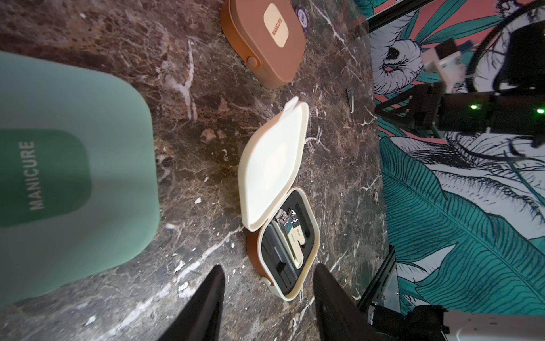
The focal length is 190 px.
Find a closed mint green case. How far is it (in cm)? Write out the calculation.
Location: (74, 176)
Edge pixels: (79, 68), (79, 279)
Apparent size = 279 − 68 = 211 px
True size ≈ 10.4 cm
Distance from the camera = focal length × true size ÷ apparent size = 190 × 10.4 ÷ 211 = 9.4 cm
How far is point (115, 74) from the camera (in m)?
0.137
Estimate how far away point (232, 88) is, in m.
0.211
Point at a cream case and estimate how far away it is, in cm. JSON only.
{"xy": [314, 246], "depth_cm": 28.3}
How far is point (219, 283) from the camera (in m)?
0.085
